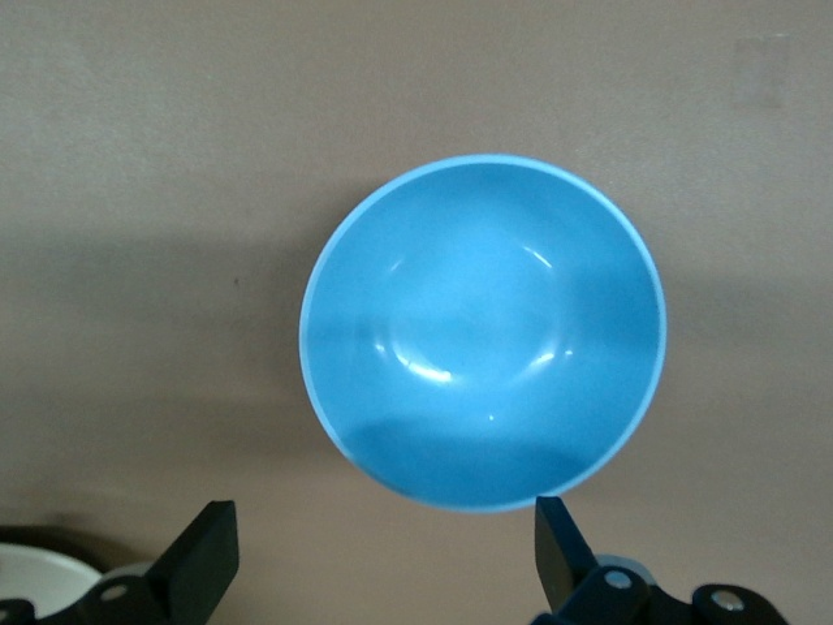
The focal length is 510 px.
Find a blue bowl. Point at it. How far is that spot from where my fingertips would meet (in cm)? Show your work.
Where the fingertips would meet: pixel (388, 508), depth ≈ 16.4 cm
Blue bowl: pixel (484, 333), depth ≈ 23.5 cm
Ahead = object depth - fingertip depth = 23.5 - 16.4 = 7.1 cm
Right of the fingertips ≈ 4.0 cm
Down from the fingertips ≈ -5.5 cm
Distance = sqrt(ahead^2 + right^2 + down^2) = sqrt(7.1^2 + 4.0^2 + (-5.5)^2) = 9.8 cm
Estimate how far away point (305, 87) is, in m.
0.218
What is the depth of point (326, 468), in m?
0.251
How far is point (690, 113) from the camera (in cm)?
22.5
